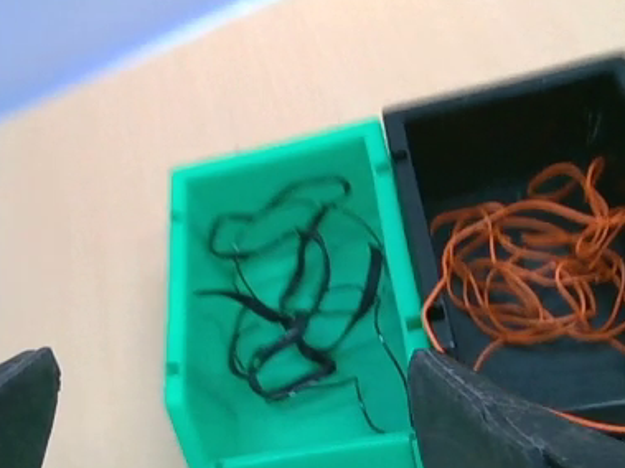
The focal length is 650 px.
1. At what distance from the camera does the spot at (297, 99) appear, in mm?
It's about 485 millimetres away.
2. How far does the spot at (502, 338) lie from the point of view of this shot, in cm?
33.6 centimetres, roughly.
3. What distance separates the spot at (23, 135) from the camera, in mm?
About 555 millimetres from the camera.
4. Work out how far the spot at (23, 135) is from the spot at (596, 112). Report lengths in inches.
Looks like 17.7 inches.
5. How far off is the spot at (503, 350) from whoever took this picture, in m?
Somewhere near 0.335 metres.
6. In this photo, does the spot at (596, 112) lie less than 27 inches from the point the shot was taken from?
yes
